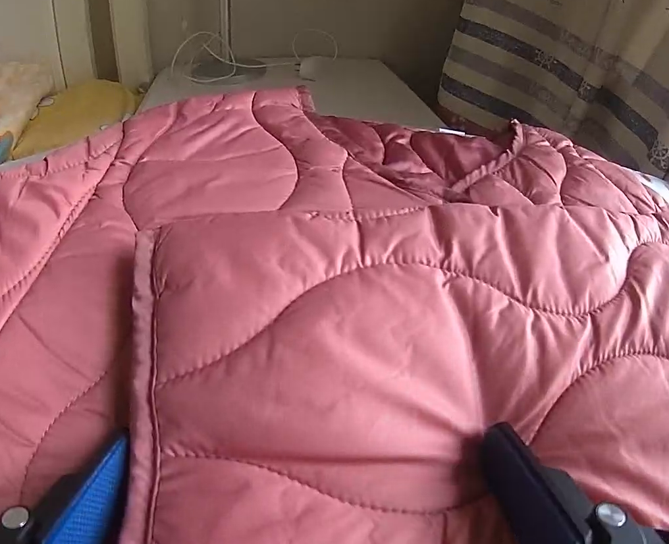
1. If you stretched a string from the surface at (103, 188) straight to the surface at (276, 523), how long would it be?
It comes to 6.3 in.
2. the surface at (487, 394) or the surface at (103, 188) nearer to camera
I'd say the surface at (487, 394).
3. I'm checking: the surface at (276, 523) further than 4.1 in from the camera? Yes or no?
No.
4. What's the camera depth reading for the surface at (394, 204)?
Maybe 7.3 in.
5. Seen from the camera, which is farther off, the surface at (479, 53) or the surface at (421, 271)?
The surface at (479, 53) is farther.
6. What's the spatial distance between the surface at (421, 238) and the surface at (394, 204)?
Around 1.7 in.
